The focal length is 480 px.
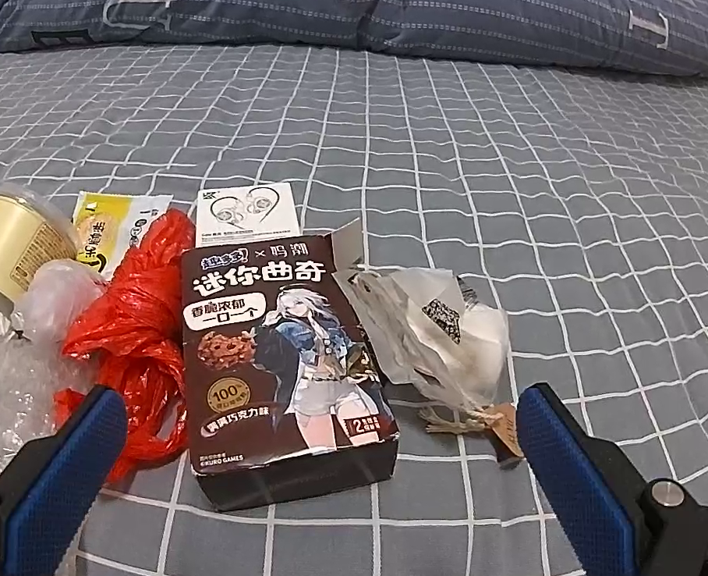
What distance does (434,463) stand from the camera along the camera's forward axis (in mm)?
241

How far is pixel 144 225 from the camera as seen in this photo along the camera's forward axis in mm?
336

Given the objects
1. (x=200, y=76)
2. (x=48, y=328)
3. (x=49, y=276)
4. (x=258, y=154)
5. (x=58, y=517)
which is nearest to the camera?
(x=58, y=517)

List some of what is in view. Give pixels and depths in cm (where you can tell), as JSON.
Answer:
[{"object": "crumpled clear wrapper", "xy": [439, 336]}, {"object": "brown cookie box", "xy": [283, 350], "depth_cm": 23.0}, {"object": "small white earphone box", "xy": [245, 211], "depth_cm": 32.8}]

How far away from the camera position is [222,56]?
2.329 ft

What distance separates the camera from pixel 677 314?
33.5cm

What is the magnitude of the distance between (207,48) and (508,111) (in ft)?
1.702

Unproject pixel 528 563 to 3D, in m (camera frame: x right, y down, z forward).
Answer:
(0.090, 0.141, 0.205)

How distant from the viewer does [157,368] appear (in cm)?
24.8

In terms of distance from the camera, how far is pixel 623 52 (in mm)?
754

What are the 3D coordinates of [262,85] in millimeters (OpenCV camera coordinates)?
(-127, -283, 623)

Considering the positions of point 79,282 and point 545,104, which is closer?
point 79,282

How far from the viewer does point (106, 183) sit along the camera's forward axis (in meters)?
0.410

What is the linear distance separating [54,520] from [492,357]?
242 mm

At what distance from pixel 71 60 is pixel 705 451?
1.039 m

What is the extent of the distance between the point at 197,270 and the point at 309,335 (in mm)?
82

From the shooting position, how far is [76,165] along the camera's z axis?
0.436 metres

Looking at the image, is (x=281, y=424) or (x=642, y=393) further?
(x=642, y=393)
